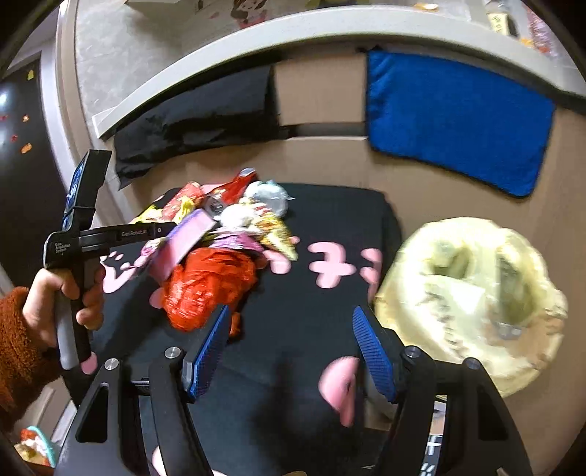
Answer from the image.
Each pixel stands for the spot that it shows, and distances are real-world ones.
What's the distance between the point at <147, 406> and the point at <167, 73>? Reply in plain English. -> The Euclidean distance from the point at <147, 406> to the point at <167, 73> measures 61.4 cm.
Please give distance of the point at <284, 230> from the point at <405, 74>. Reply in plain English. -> The straight-line distance between the point at <284, 230> and the point at <405, 74> is 31.2 cm.
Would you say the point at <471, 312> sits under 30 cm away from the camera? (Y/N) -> Y
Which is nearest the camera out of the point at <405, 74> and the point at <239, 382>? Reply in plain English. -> Looking at the point at <405, 74> and the point at <239, 382>, what sits nearer the lens is the point at <239, 382>.
